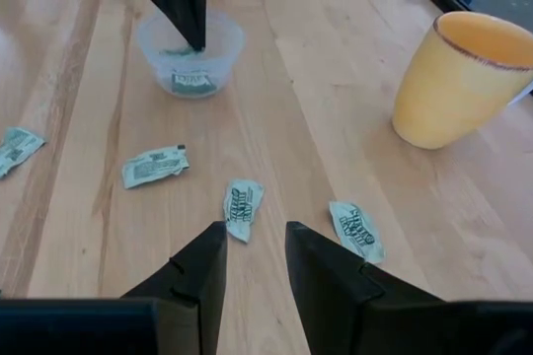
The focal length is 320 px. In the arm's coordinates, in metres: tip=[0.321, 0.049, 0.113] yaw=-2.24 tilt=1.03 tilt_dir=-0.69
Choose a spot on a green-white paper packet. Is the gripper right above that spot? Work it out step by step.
Green-white paper packet: pixel (354, 227)
Where the gripper would land: (233, 326)
Error right in the image ≈ 0.097 m
Error up in the image ≈ 0.076 m
Image right, in the arm's axes = (cos(yaw), sin(yaw)) = (cos(-2.24), sin(-2.24)) = (-0.620, -0.784)
Image up, in the arm's axes = (-sin(yaw), cos(yaw)) = (0.784, -0.620)
Move = error right × image right + error up × image up = 0.097 × (-0.620, -0.784) + 0.076 × (0.784, -0.620) = (-0.001, -0.123) m
Goal = tip + move = (0.321, 0.049) + (-0.001, -0.123) = (0.320, -0.074) m
Distance to move = √((-0.001)² + (-0.123)²) = 0.123 m
Lined up (within 0.02 m)? 0.123 ≥ 0.02, so no
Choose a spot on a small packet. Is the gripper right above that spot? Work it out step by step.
Small packet: pixel (245, 191)
Where the gripper would land: (233, 326)
Error right in the image ≈ 0.010 m
Error up in the image ≈ 0.105 m
Image right, in the arm's axes = (cos(yaw), sin(yaw)) = (cos(-2.24), sin(-2.24)) = (-0.620, -0.784)
Image up, in the arm's axes = (-sin(yaw), cos(yaw)) = (0.784, -0.620)
Move = error right × image right + error up × image up = 0.010 × (-0.620, -0.784) + 0.105 × (0.784, -0.620) = (0.076, -0.073) m
Goal = tip + move = (0.321, 0.049) + (0.076, -0.073) = (0.397, -0.024) m
Distance to move = √(0.076² + (-0.073)²) = 0.105 m
Lined up (within 0.02 m)? 0.105 ≥ 0.02, so no
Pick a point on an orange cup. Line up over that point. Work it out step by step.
Orange cup: pixel (473, 68)
Where the gripper would land: (233, 326)
Error right in the image ≈ 0.177 m
Error up in the image ≈ 0.162 m
Image right, in the arm's axes = (cos(yaw), sin(yaw)) = (cos(-2.24), sin(-2.24)) = (-0.620, -0.784)
Image up, in the arm's axes = (-sin(yaw), cos(yaw)) = (0.784, -0.620)
Move = error right × image right + error up × image up = 0.177 × (-0.620, -0.784) + 0.162 × (0.784, -0.620) = (0.017, -0.239) m
Goal = tip + move = (0.321, 0.049) + (0.017, -0.239) = (0.338, -0.190) m
Distance to move = √(0.017² + (-0.239)²) = 0.240 m
Lined up to begin with (within 0.02 m)? 0.240 ≥ 0.02, so no
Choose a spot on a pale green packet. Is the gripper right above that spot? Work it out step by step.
Pale green packet: pixel (23, 142)
Where the gripper would land: (233, 326)
Error right in the image ≈ -0.187 m
Error up in the image ≈ 0.146 m
Image right, in the arm's axes = (cos(yaw), sin(yaw)) = (cos(-2.24), sin(-2.24)) = (-0.620, -0.784)
Image up, in the arm's axes = (-sin(yaw), cos(yaw)) = (0.784, -0.620)
Move = error right × image right + error up × image up = -0.187 × (-0.620, -0.784) + 0.146 × (0.784, -0.620) = (0.230, 0.056) m
Goal = tip + move = (0.321, 0.049) + (0.230, 0.056) = (0.551, 0.105) m
Distance to move = √(0.230² + 0.056²) = 0.237 m
Lined up (within 0.02 m)? 0.237 ≥ 0.02, so no
